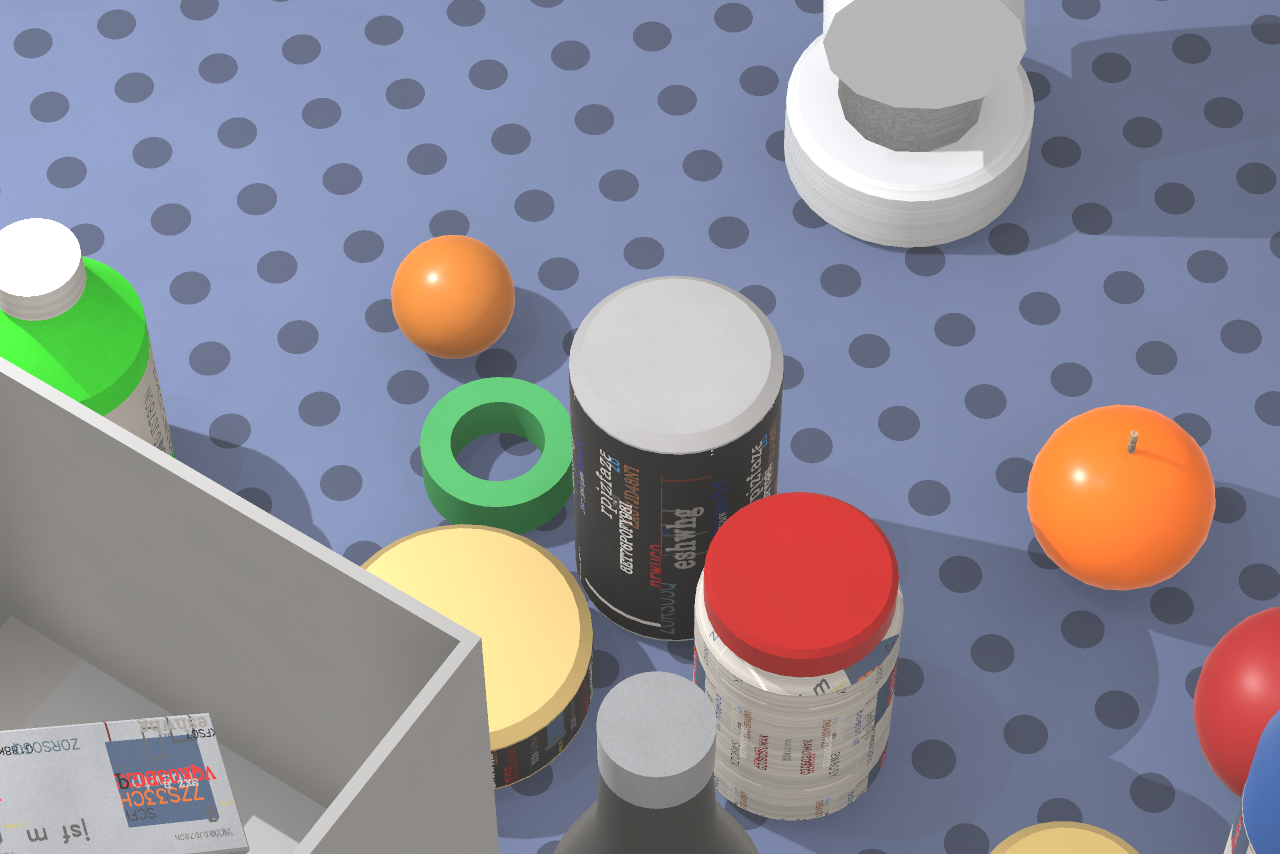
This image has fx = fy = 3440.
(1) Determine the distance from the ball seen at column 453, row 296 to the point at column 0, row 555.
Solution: 17.7 centimetres
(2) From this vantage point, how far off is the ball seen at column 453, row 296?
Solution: 116.7 centimetres
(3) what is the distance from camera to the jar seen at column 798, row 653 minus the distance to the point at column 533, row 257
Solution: -21.2 centimetres
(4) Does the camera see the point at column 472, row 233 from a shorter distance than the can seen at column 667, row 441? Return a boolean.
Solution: false
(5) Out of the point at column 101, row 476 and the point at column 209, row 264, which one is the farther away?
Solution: the point at column 209, row 264
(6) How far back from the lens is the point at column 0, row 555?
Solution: 110.4 centimetres
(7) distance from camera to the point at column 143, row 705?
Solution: 112.1 centimetres
